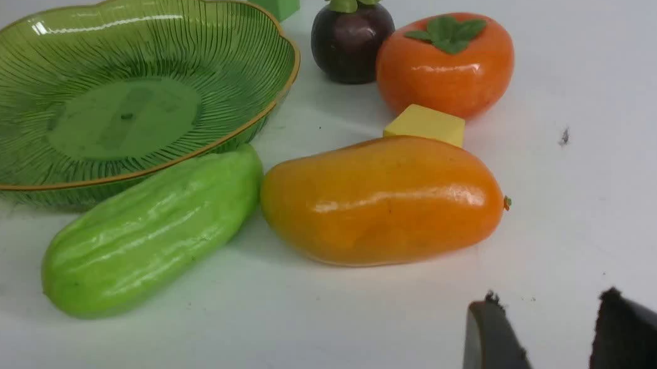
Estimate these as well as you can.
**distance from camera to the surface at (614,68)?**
42.3 cm

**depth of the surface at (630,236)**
29.6 cm

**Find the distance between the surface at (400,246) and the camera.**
26.6 cm

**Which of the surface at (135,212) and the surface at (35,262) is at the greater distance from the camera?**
The surface at (35,262)

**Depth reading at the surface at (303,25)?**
50.7 cm

